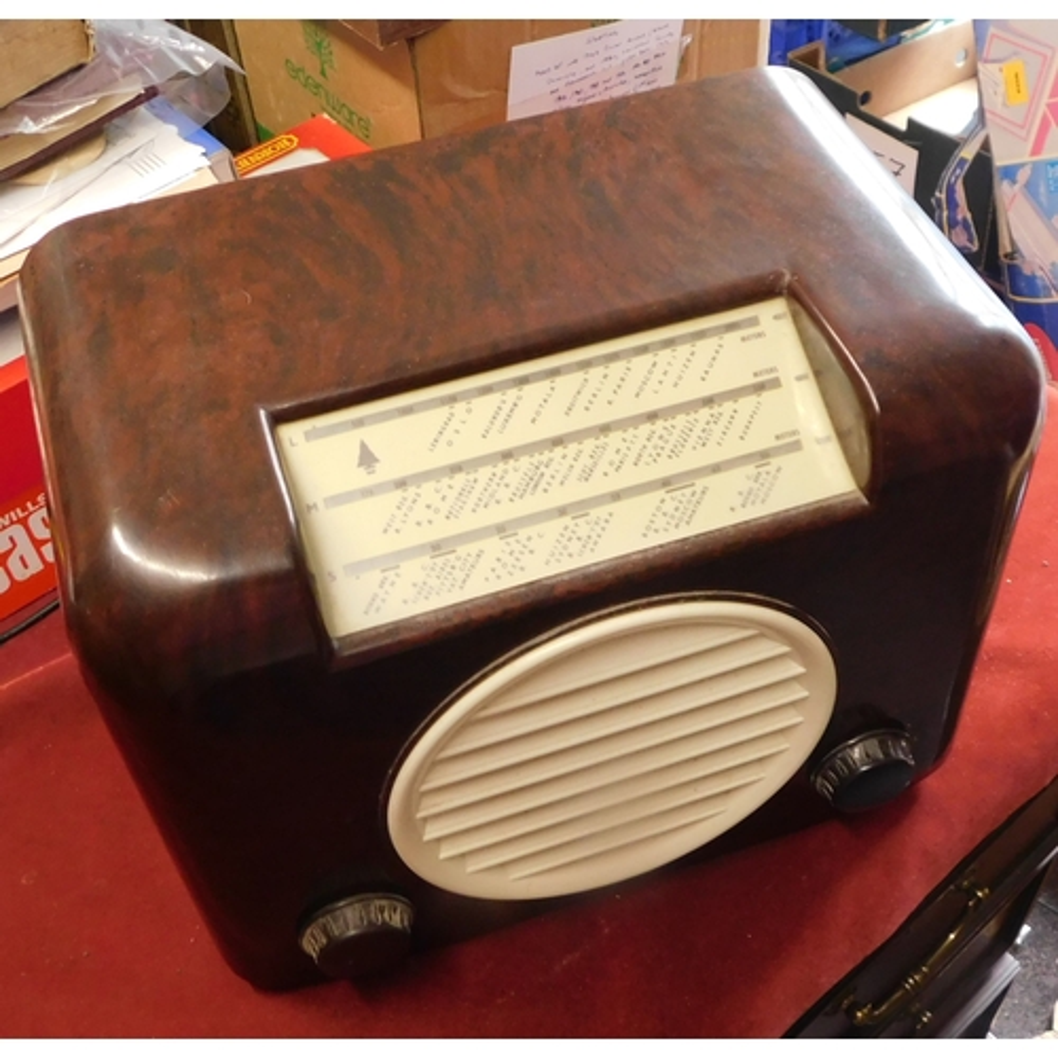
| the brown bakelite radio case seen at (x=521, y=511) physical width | 306 millimetres |
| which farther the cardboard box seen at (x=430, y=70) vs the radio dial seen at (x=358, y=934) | the cardboard box |
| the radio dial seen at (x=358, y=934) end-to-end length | 37 millimetres |
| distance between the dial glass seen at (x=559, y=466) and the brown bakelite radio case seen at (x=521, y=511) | 18 millimetres |
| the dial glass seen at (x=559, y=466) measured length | 160 millimetres |
